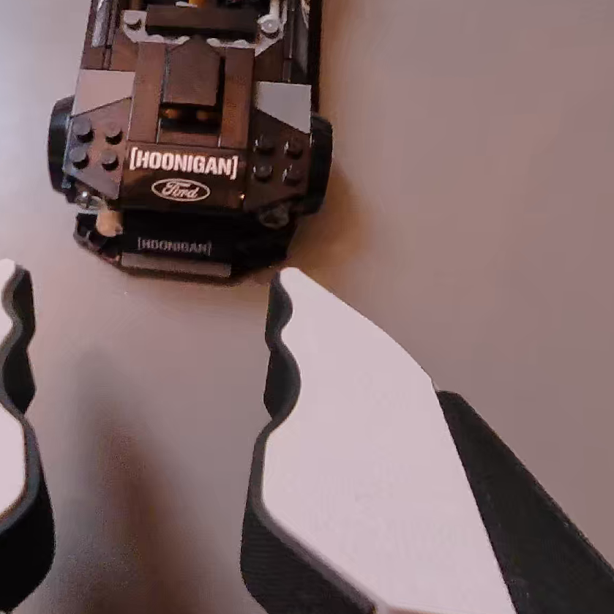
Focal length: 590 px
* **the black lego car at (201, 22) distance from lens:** 6.6 in.
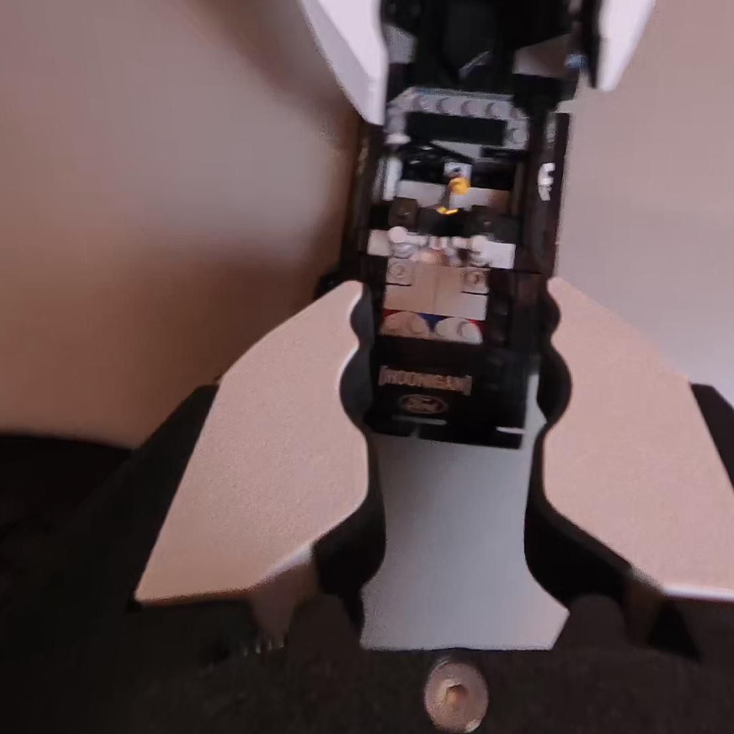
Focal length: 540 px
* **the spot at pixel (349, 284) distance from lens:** 4.8 in.
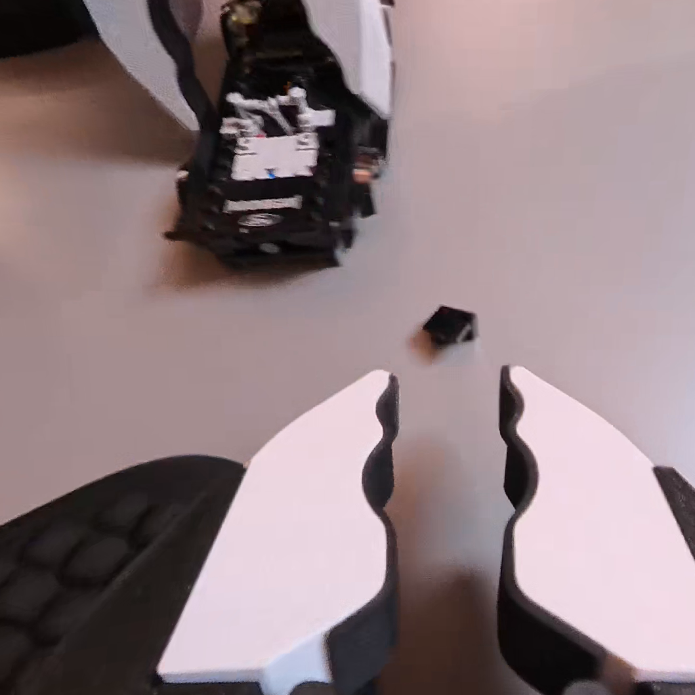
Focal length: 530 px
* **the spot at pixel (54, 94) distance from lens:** 12.9 in.
